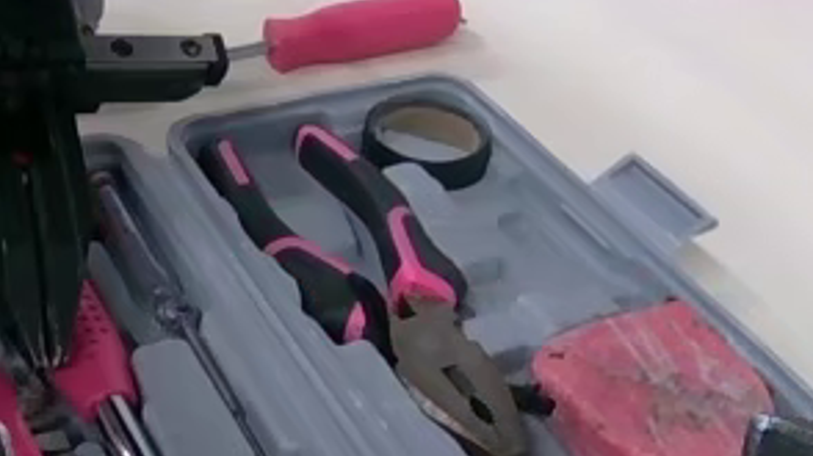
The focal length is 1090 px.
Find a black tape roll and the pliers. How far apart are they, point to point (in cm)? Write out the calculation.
Black tape roll: pixel (407, 128), depth ≈ 37.1 cm
Pliers: pixel (452, 377), depth ≈ 28.3 cm
Offset across the image ≈ 8.6 cm
Depth offset = 37.1 - 28.3 = 8.8 cm
Straight-line distance = sqrt(offset across the image^2 + depth offset^2) = sqrt(8.6^2 + 8.8^2) = 12.3 cm
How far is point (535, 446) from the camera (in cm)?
27.6
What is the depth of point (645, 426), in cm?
27.2
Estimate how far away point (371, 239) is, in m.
0.32
